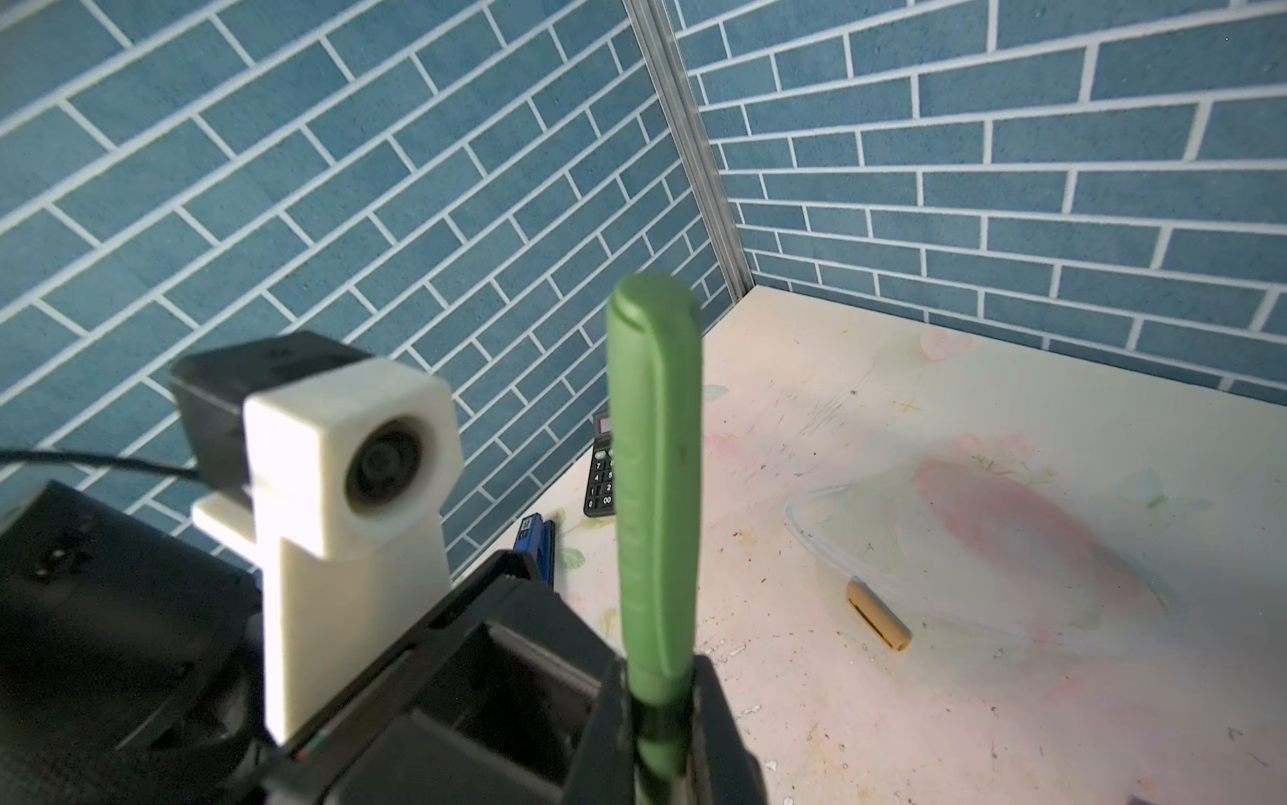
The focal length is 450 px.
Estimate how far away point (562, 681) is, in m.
0.112
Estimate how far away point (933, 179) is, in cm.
44.2
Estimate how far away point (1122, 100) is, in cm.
31.2
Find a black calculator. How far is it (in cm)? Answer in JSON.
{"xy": [596, 471], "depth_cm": 60.4}
